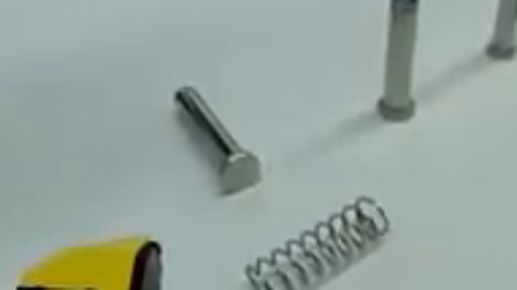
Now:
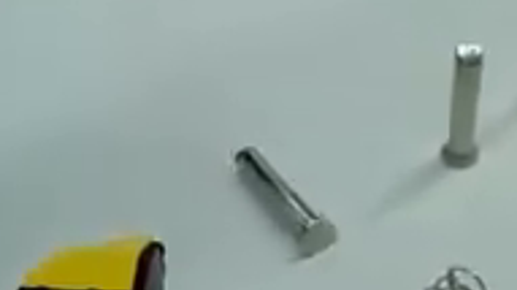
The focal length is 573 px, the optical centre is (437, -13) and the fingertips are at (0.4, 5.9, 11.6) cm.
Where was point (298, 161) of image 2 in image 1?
[236, 104]
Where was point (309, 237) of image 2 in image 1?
[233, 171]
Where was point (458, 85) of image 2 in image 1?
[394, 33]
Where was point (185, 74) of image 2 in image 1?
[144, 24]
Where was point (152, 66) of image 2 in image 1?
[115, 17]
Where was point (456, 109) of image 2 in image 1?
[391, 60]
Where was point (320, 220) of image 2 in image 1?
[245, 156]
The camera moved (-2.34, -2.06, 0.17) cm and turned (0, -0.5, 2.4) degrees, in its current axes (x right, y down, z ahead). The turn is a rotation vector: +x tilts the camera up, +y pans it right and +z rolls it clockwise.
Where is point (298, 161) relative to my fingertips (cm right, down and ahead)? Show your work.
Match in image 1: (236, 104)
Lens distortion: too large to triangulate
Estimated depth: about 24.4 cm
Right of the camera: about -6.3 cm
Down from the camera: about 7.8 cm
From the fingertips = (right, down, depth) - fingertips = (-6.3, 7.8, 24.4) - (0.4, 5.9, 11.6) = (-6.7, 1.9, 12.8) cm
Between the fingers? no
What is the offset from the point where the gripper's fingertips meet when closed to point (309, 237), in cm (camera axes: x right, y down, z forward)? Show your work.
Match in image 1: (233, 171)
Lens distortion: too large to triangulate
Estimated depth: about 19.8 cm
Right of the camera: about -4.8 cm
Down from the camera: about 9.4 cm
From the fingertips = (right, down, depth) - fingertips = (-4.8, 9.4, 19.8) - (0.4, 5.9, 11.6) = (-5.2, 3.5, 8.2) cm
Between the fingers? no
